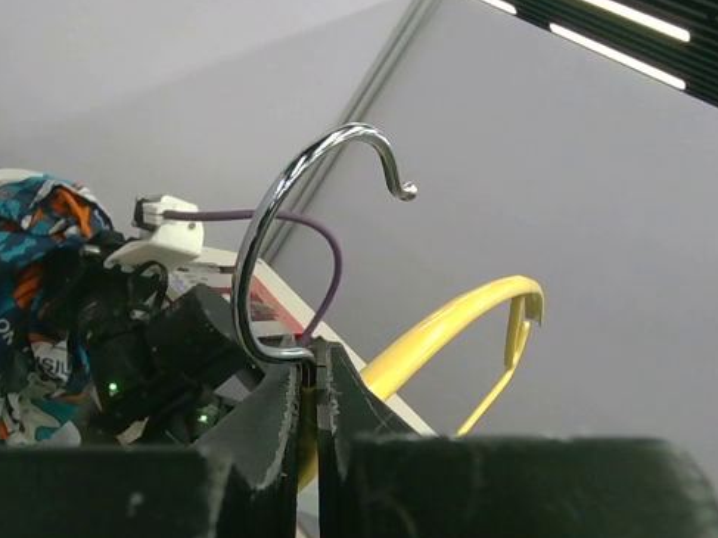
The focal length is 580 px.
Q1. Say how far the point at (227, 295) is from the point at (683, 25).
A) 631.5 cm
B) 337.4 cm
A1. B) 337.4 cm

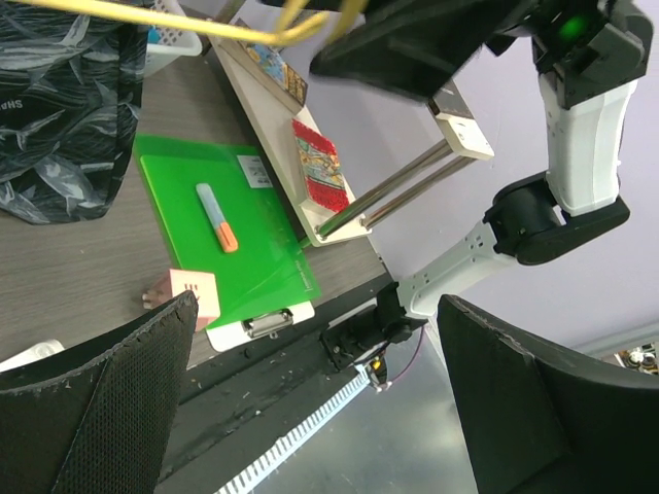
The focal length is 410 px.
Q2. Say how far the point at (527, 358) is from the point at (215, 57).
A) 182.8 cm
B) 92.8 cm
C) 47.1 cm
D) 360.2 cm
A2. B) 92.8 cm

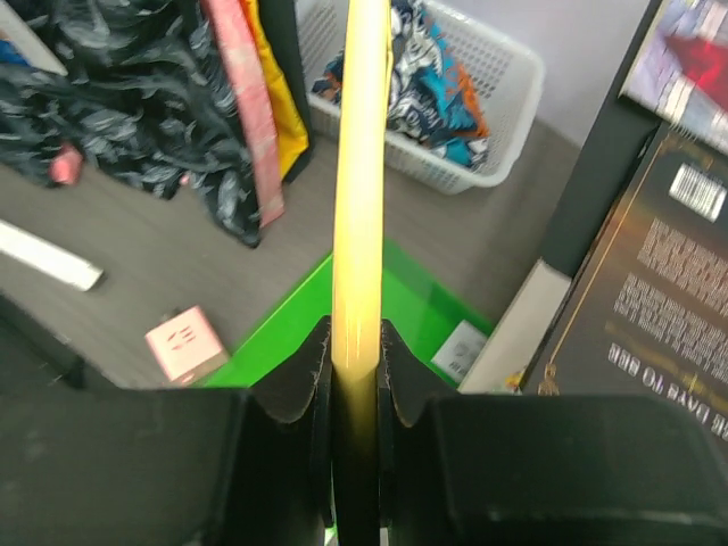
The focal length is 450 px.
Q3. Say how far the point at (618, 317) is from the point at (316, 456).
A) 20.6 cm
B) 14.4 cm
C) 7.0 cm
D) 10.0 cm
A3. A) 20.6 cm

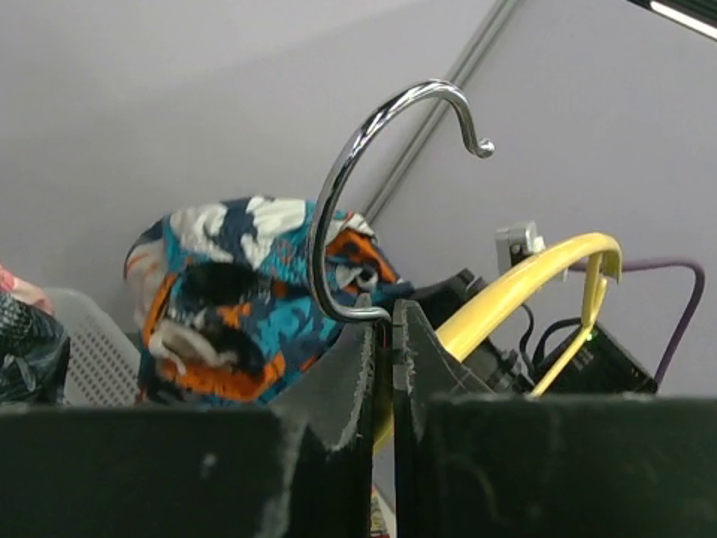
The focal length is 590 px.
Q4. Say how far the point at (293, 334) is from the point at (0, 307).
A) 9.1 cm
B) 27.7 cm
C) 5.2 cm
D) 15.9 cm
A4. D) 15.9 cm

